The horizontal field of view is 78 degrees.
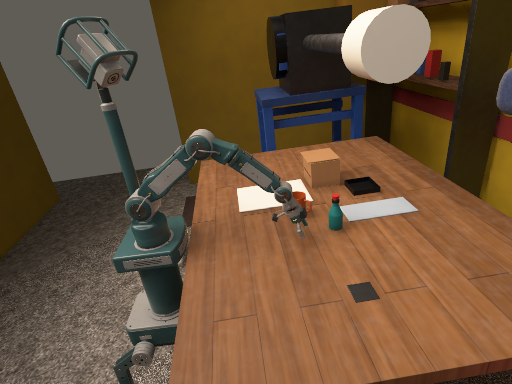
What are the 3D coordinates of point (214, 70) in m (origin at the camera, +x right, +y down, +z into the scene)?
(-0.449, -1.315, 3.440)

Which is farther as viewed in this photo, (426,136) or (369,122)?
(369,122)

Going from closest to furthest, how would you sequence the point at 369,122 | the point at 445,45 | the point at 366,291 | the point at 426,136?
the point at 366,291 → the point at 445,45 → the point at 426,136 → the point at 369,122

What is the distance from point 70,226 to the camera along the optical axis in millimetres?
3337

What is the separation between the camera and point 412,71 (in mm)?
1188

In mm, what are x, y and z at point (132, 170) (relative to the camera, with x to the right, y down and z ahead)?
(-536, -93, 1379)

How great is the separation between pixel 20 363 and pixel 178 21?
3.101 m

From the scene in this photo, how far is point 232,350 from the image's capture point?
0.904 metres

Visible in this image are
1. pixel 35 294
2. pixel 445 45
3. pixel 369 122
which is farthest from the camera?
pixel 369 122

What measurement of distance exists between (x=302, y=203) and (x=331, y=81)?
1275mm

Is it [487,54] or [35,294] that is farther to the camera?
[35,294]

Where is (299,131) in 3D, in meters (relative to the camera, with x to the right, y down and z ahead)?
(0.525, -0.730, 3.835)

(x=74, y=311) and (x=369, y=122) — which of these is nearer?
(x=74, y=311)

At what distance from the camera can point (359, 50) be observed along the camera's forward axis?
1146mm

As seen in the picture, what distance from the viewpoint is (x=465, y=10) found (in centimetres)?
248.0

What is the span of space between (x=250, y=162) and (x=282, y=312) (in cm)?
52.3

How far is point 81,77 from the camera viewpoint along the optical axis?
1143 millimetres

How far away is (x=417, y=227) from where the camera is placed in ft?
4.351

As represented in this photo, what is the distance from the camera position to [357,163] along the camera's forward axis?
6.553 ft

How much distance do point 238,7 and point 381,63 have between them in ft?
8.383

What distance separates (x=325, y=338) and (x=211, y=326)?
34.7cm

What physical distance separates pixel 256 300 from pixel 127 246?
0.627 metres

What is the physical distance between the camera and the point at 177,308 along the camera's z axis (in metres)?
1.469
